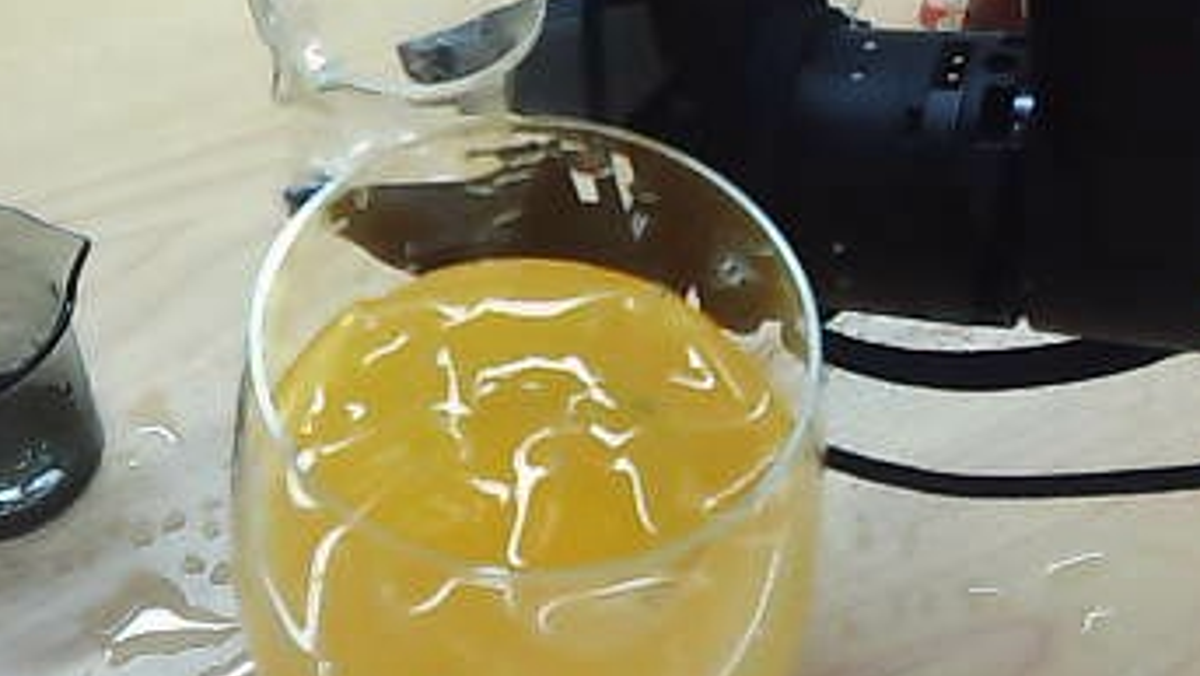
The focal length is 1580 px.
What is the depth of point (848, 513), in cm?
39.2
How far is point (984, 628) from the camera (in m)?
0.373
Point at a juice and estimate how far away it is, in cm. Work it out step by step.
Pixel: (533, 509)
Edge pixels: (284, 426), (790, 666)
Apparent span = √((790 - 284)² + (666 - 426)²) = 560 px
Physical span ≈ 7.0 cm
Distance from the camera = focal length × physical span / apparent span = 1580 × 7.0 / 560 = 19.8 cm
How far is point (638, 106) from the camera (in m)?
0.292
